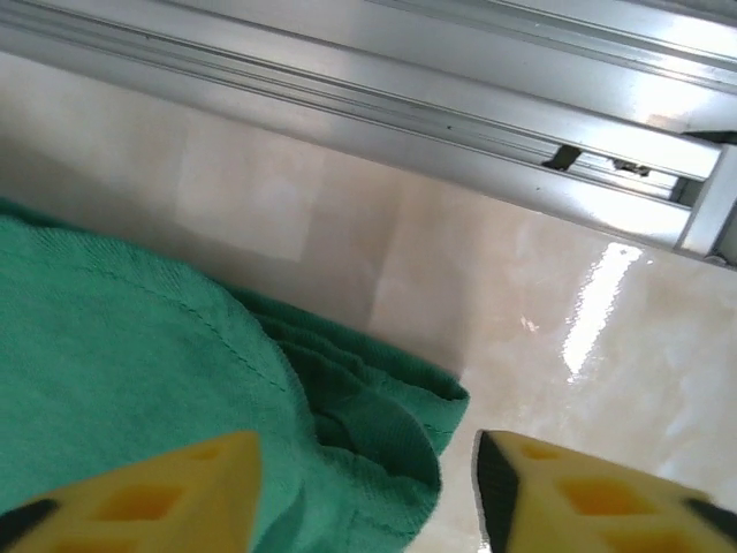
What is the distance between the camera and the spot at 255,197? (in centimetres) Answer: about 13.5 centimetres
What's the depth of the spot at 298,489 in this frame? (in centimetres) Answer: about 12.8 centimetres
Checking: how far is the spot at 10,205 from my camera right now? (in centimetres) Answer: about 14.4 centimetres
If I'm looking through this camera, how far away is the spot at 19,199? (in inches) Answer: about 5.8 inches
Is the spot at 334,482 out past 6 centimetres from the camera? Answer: yes
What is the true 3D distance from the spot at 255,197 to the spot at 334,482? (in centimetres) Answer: about 8.3 centimetres
